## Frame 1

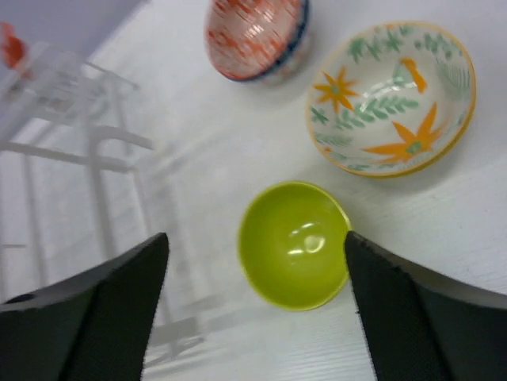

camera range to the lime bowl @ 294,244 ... 30 centimeters.
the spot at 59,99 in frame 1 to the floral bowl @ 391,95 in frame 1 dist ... 48 centimeters.
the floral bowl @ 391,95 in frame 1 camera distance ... 28 centimeters.
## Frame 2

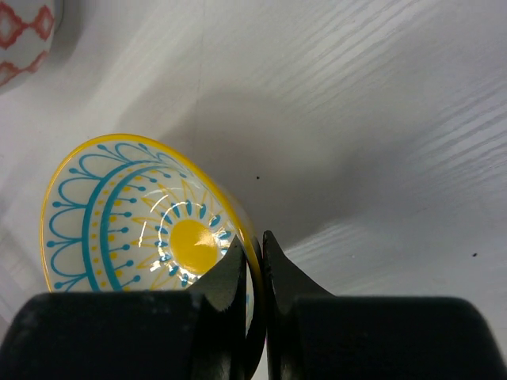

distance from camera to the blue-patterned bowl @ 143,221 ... 17 centimeters.
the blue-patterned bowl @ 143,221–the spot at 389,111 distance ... 14 centimeters.
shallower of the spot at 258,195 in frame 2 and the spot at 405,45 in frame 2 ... The spot at 405,45 in frame 2.
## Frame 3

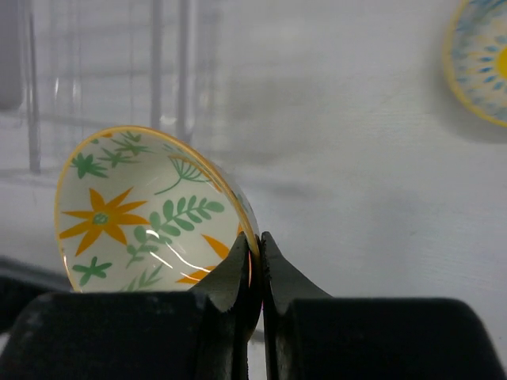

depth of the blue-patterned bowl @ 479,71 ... 25 centimeters.
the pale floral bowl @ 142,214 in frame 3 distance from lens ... 18 centimeters.
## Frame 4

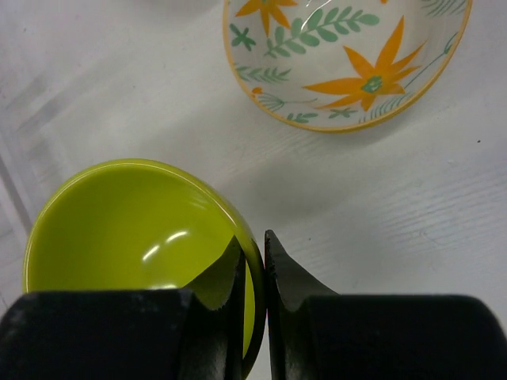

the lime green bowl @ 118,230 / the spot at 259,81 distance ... 11 centimeters.
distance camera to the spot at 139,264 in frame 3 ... 18 centimeters.
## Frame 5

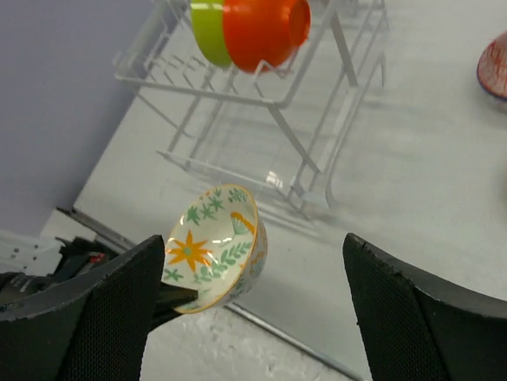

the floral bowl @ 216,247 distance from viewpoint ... 35 centimeters.
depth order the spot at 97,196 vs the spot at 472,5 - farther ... The spot at 97,196.
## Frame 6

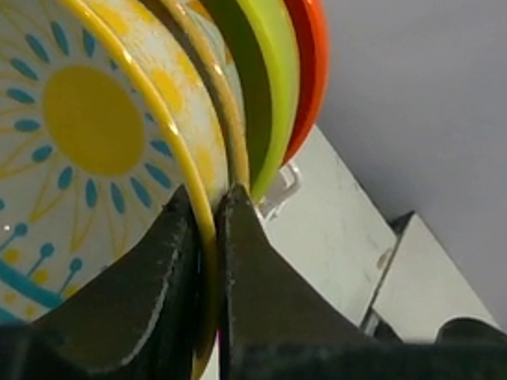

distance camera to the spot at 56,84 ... 18 centimeters.
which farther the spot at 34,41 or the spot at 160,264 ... The spot at 34,41.
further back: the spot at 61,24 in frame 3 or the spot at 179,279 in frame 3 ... The spot at 61,24 in frame 3.
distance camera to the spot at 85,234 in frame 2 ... 16 centimeters.
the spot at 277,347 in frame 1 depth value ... 33 centimeters.
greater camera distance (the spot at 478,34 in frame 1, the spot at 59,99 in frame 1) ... The spot at 59,99 in frame 1.
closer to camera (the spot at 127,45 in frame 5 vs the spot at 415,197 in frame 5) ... The spot at 415,197 in frame 5.
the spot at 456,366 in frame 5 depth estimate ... 6 centimeters.
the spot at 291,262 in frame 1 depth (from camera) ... 30 centimeters.
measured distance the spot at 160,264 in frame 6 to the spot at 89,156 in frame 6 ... 9 centimeters.
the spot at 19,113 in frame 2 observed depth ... 22 centimeters.
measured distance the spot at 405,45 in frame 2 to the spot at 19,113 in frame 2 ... 25 centimeters.
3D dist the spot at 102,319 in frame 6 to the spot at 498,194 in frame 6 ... 84 centimeters.
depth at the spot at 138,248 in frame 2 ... 18 centimeters.
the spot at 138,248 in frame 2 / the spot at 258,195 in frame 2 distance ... 7 centimeters.
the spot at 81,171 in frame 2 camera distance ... 14 centimeters.
